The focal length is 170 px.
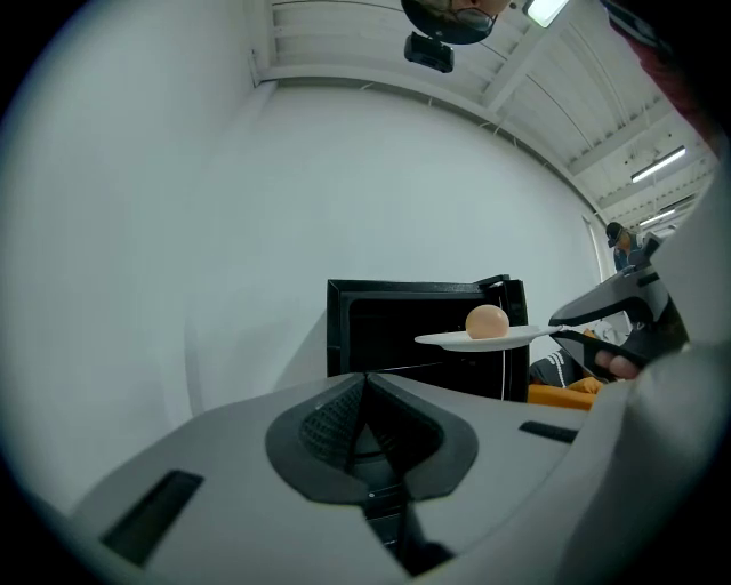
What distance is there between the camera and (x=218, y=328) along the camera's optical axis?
1.319 feet

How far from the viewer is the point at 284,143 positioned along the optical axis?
22.25 inches

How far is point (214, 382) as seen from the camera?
36.8cm

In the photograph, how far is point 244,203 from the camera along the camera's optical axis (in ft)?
1.59

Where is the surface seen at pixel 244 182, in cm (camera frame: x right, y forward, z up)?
(-44.9, 50.2, 40.5)

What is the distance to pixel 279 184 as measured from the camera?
51.8 centimetres

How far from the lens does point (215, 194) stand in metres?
0.47

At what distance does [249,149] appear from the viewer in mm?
538

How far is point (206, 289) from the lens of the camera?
1.359 feet

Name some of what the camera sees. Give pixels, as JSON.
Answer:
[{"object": "fridge", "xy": [399, 326]}, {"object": "plate", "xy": [479, 338]}]
